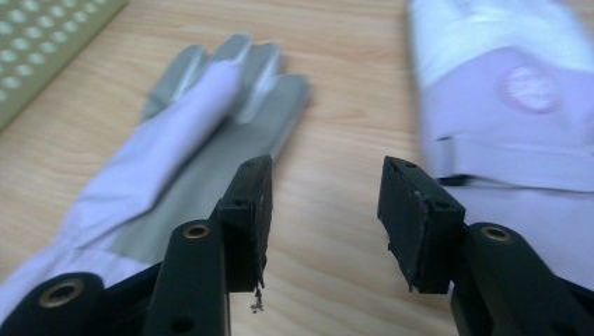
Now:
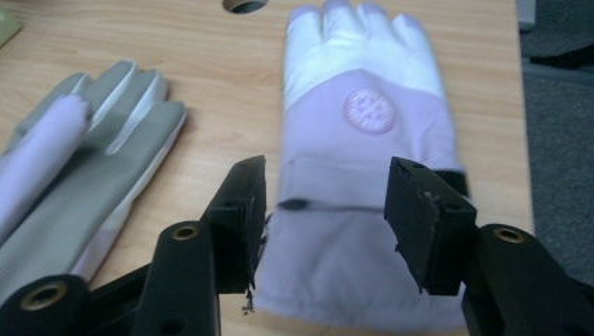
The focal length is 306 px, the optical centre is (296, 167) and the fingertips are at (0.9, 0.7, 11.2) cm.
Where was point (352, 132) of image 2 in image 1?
[511, 112]
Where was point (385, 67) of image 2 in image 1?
[541, 45]
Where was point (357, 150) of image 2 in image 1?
[520, 130]
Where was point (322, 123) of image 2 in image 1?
[476, 101]
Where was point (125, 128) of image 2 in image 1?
[254, 98]
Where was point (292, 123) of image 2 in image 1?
[436, 101]
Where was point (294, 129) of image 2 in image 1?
[441, 106]
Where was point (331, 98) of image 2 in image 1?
[483, 76]
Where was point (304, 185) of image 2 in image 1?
[469, 162]
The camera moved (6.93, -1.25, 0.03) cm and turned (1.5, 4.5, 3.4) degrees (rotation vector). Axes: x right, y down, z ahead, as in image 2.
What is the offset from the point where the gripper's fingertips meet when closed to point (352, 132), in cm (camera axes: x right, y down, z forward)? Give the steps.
Same point in image 1: (511, 112)
Lens distortion: small
With the camera's turn undone = (511, 112) rotated by (-1.5, -4.5, -3.4) degrees = (473, 111)
Shift in x = 473 - 352 = 121 px
Pixels from centre = 473 - 296 = 177 px
Depth = (focal length * move right - pixels from centre * move ahead) / shift = (306 * 6.93 - 177 * 0.03) / 121 = (2120.58 - 5.31) / 121 = 2115.27 / 121 = 17.5 cm
Right of the camera = (x - centre x) * depth / focal length = (352 - 296) * 17.5 / 306 = 3.2 cm
Down from the camera = (y - centre y) * depth / focal length = (132 - 167) * 17.5 / 306 = -2.0 cm
From the fingertips = (right, down, depth) - fingertips = (3.2, -2.0, 17.5) - (0.9, 0.7, 11.2) = (2.3, -2.7, 6.3) cm
Would the fingertips close on that exact spot? no
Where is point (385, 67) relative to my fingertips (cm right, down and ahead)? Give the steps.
Same point in image 1: (541, 45)
Lens distortion: small
With the camera's turn undone = (541, 45) rotated by (-1.5, -4.5, -3.4) degrees = (495, 48)
Shift in x = 495 - 385 = 110 px
Pixels from centre = 495 - 296 = 199 px
Depth = (focal length * move right - pixels from centre * move ahead) / shift = (306 * 6.93 - 199 * 0.03) / 110 = (2120.58 - 5.97) / 110 = 2114.61 / 110 = 19.2 cm
Right of the camera = (x - centre x) * depth / focal length = (385 - 296) * 19.2 / 306 = 5.6 cm
Down from the camera = (y - centre y) * depth / focal length = (67 - 167) * 19.2 / 306 = -6.3 cm
From the fingertips = (right, down, depth) - fingertips = (5.6, -6.3, 19.2) - (0.9, 0.7, 11.2) = (4.7, -7.0, 8.0) cm
Would the fingertips close on that exact spot? no
